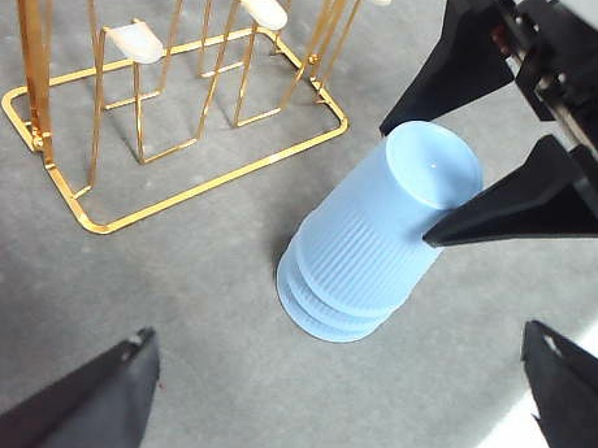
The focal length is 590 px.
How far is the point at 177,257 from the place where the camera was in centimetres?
40.6

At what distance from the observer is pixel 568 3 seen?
211mm

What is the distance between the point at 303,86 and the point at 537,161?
30.8cm

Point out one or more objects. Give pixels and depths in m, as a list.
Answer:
- cupholder [216,182]: 0.445 m

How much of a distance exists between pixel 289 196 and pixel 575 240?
10.54 inches

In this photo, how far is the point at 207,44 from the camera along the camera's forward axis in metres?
0.51

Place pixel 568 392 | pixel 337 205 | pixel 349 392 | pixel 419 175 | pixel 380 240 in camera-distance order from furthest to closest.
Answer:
pixel 349 392 → pixel 337 205 → pixel 380 240 → pixel 419 175 → pixel 568 392

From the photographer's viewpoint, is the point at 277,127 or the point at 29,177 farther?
the point at 277,127

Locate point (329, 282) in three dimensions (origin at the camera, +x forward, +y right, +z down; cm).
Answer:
(35.1, 1.8, 3.5)

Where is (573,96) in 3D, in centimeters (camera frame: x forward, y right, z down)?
(24.6, 11.9, -5.5)

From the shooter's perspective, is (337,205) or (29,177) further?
(29,177)

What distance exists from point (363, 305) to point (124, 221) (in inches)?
6.82

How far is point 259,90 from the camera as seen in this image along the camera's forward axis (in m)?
0.51

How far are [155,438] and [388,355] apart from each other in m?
0.16

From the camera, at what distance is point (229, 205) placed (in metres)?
0.44

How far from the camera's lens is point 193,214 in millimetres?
426

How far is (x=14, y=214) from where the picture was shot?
39.0cm

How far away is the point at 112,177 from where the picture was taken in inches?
16.67
